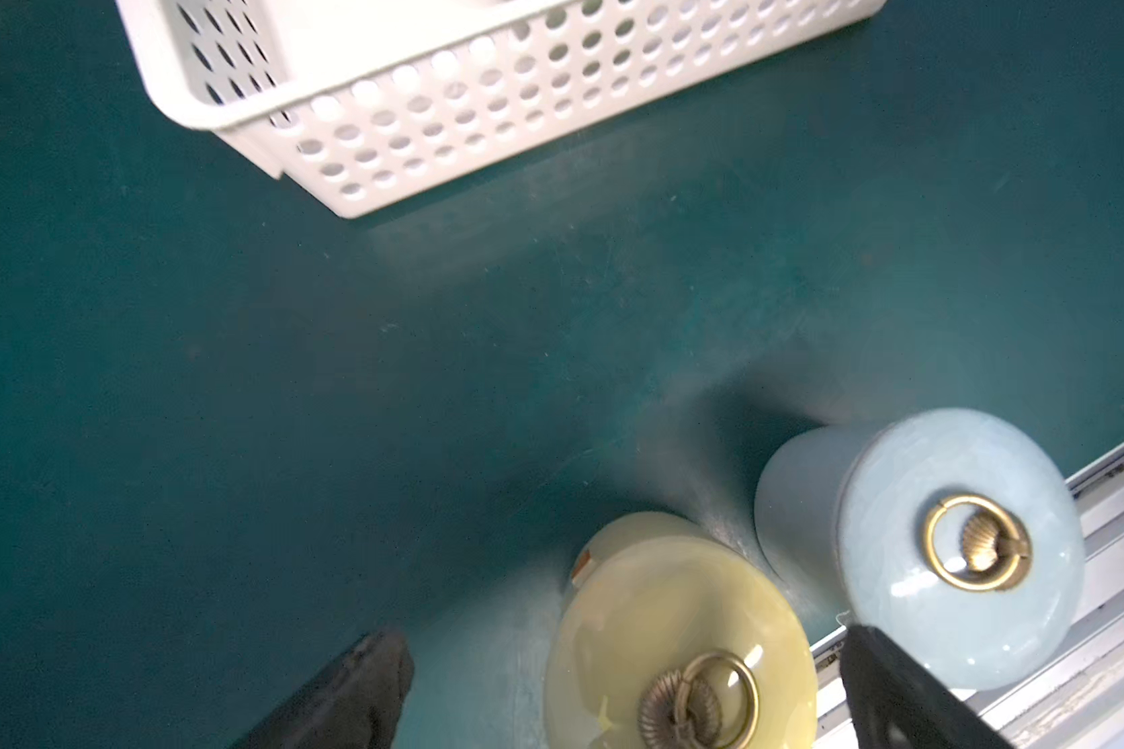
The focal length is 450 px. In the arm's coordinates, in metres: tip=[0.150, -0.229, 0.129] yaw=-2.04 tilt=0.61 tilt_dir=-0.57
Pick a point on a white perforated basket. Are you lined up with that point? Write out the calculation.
White perforated basket: at (373, 92)
Where the gripper would land if lowered straight down: (620, 595)
Offset right in the picture ≈ -0.086 m
Offset up in the picture ≈ 0.154 m
Picture right, in the arm's axes = (cos(yaw), sin(yaw)) = (cos(-2.04), sin(-2.04)) = (-0.452, -0.892)
Picture up, in the arm's axes = (-sin(yaw), cos(yaw)) = (0.892, -0.452)
Move = offset right × picture right + offset up × picture up = -0.086 × (-0.452, -0.892) + 0.154 × (0.892, -0.452) = (0.176, 0.007) m
Goal = tip + move = (0.150, -0.229) + (0.176, 0.007) = (0.326, -0.222) m
Length of the move = √(0.176² + 0.007²) = 0.176 m
Lined up (within 0.02 m)? 0.176 ≥ 0.02, so no
